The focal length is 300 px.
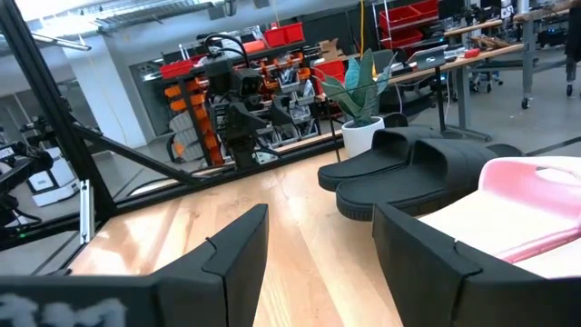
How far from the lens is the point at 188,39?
475.9 centimetres

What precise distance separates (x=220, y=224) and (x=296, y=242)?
0.18 m

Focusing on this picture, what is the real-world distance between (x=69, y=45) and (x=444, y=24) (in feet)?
18.91

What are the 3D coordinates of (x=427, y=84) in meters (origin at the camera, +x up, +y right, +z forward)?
(0.863, 1.454, 3.129)

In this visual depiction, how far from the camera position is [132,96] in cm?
482.9

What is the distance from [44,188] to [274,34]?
320.8 centimetres

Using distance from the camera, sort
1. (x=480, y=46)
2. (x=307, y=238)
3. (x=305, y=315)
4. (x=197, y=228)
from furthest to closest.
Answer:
(x=480, y=46) → (x=197, y=228) → (x=307, y=238) → (x=305, y=315)

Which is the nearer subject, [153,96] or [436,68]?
[436,68]

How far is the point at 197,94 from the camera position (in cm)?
254.8

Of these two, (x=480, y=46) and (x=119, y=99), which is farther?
(x=119, y=99)

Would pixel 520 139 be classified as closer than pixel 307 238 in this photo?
No

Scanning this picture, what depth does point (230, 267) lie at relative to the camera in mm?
61

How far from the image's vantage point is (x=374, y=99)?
0.65 metres

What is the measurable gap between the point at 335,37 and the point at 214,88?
4966 millimetres

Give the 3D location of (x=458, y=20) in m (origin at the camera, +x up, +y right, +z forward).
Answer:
(2.072, 2.392, 4.149)

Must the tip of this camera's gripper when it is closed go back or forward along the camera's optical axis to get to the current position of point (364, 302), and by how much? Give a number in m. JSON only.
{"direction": "forward", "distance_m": 0.193}

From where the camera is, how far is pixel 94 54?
14.940ft

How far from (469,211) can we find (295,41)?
7.123 feet

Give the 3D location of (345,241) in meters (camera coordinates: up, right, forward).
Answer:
(-0.106, 0.075, 0.410)

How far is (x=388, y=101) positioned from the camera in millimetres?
2926

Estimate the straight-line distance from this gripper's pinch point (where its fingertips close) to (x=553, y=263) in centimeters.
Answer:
20.7

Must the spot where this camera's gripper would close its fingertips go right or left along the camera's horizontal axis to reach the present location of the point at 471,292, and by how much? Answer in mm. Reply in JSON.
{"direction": "right", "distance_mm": 24}

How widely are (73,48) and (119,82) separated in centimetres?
74.5

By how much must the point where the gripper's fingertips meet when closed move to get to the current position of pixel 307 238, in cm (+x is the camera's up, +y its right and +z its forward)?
(-9.1, 1.3, 33.0)

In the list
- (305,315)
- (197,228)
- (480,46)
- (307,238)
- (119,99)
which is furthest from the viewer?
(119,99)

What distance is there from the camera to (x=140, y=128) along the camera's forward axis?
16.178ft

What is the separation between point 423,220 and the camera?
0.953 feet
